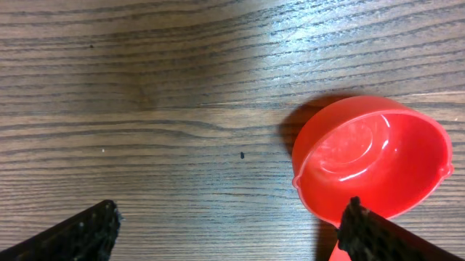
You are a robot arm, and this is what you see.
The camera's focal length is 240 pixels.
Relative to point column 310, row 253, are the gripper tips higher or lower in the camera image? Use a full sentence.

In the camera image, the gripper tips appear higher than point column 310, row 253.

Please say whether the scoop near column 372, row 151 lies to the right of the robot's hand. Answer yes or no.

Yes.

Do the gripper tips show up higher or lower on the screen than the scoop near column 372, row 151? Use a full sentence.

The gripper tips are lower in the photo.

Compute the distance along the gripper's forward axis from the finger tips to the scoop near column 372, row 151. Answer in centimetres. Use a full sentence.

In the pointing direction, the distance still to close between the jaws and the scoop near column 372, row 151 is 4cm.

